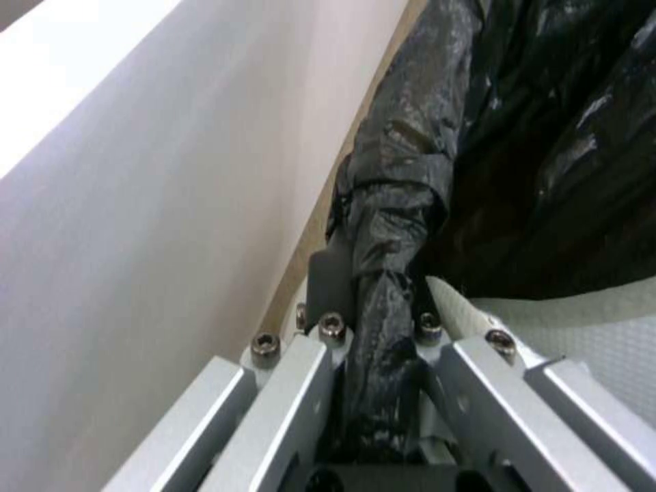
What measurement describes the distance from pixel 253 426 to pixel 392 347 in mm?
41

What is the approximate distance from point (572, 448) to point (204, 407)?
0.075 meters

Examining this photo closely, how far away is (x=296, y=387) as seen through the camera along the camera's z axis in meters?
0.080

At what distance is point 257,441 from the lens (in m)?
0.067

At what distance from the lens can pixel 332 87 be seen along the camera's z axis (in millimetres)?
417

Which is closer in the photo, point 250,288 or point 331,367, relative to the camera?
point 331,367

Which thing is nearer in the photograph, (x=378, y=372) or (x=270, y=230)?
(x=378, y=372)

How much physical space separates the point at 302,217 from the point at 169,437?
465 millimetres

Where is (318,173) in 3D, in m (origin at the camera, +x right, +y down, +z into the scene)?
(-0.012, -0.083, 0.526)

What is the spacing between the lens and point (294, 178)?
15.14 inches

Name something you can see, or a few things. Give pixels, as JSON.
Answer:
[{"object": "black bag", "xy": [547, 137]}]

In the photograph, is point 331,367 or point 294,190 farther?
point 294,190

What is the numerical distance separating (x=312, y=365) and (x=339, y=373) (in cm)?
1.5

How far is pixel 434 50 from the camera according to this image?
0.387 ft

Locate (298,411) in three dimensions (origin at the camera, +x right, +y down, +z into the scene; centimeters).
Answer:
(-0.6, 2.8, 7.5)

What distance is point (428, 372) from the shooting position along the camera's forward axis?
0.317 feet

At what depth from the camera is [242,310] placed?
1.296 feet

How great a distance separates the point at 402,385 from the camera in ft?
0.298
